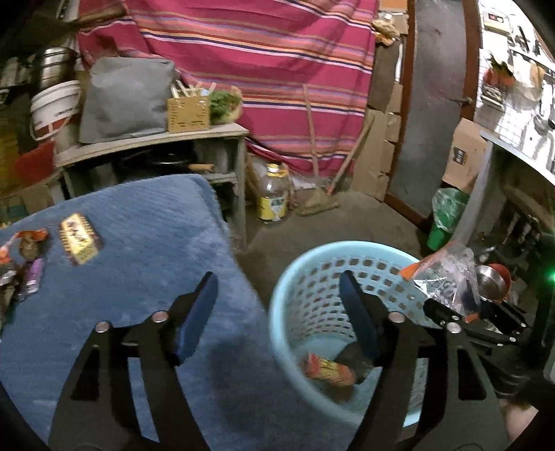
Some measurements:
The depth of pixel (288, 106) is 3.7 ft.
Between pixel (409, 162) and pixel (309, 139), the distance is 2.4 ft.
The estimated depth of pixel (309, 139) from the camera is 4.2 ft.
